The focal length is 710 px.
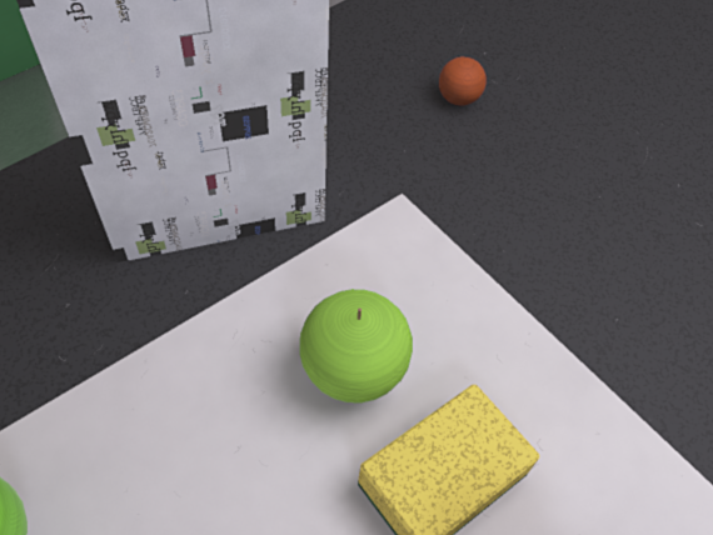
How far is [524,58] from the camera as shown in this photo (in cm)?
70.7

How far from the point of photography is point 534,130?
0.647 meters

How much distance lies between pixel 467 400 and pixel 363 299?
0.092 metres

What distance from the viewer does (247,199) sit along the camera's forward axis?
524 millimetres

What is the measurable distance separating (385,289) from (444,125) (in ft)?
0.628

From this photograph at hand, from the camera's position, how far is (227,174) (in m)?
0.497

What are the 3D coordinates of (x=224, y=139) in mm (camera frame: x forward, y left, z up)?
(470, 87, 85)

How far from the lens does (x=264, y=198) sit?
0.528 m

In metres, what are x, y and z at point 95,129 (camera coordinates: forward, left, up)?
(0.433, 0.159, 0.084)

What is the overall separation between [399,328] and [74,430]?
221mm

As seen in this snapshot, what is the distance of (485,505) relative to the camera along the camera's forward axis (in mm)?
427

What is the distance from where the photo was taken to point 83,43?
15.15 inches

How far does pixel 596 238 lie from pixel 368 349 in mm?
250

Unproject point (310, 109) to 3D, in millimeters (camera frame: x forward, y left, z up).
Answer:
(471, 30, 105)

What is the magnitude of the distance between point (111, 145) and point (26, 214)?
16.0 cm

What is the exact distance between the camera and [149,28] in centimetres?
38.9

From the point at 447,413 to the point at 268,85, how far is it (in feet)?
0.769

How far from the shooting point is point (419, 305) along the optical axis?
0.528 m
